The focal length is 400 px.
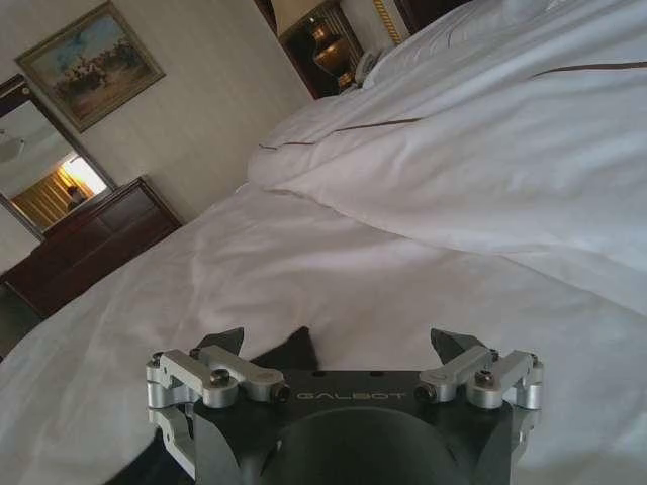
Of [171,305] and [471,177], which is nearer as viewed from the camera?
[471,177]

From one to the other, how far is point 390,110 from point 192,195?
3.064 meters

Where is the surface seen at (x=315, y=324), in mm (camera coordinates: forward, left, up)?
(406, 4, -82)

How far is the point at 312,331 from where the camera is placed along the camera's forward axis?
1.306ft

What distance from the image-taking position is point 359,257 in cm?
46.9

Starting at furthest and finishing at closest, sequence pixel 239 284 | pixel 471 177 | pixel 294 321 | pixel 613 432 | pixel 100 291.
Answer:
pixel 100 291 > pixel 239 284 > pixel 294 321 > pixel 471 177 > pixel 613 432

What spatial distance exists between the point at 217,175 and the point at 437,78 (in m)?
3.081

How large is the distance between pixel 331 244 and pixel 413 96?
0.242 m

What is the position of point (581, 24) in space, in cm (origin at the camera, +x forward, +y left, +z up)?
(36.6, -24.4, 20.5)

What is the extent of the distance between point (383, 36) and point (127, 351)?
2.106 metres

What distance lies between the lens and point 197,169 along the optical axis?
11.059 ft

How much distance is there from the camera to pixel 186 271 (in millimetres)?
855

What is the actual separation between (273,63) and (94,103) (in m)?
1.471

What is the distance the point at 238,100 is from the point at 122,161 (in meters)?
1.070

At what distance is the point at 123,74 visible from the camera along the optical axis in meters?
3.062

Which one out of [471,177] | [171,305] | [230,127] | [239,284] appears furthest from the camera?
[230,127]

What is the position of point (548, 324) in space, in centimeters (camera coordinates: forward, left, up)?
(24.9, -14.5, -5.0)

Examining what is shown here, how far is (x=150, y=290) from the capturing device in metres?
0.900

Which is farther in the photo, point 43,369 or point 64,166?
point 64,166

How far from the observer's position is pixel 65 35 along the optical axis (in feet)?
9.498

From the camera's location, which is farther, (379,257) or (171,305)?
(171,305)

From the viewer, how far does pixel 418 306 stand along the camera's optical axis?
1.098ft

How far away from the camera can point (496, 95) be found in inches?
13.94
